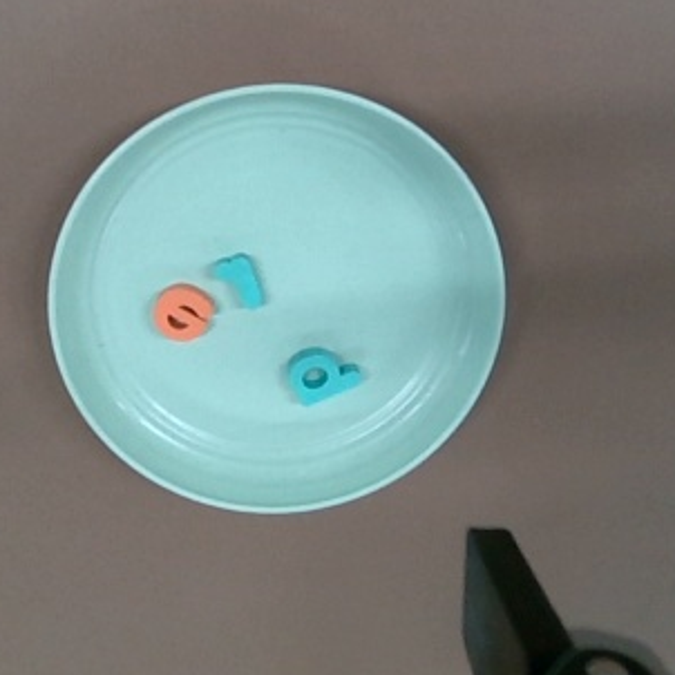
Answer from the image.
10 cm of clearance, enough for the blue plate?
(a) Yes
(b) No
b
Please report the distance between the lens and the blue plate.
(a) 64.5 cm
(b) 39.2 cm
b
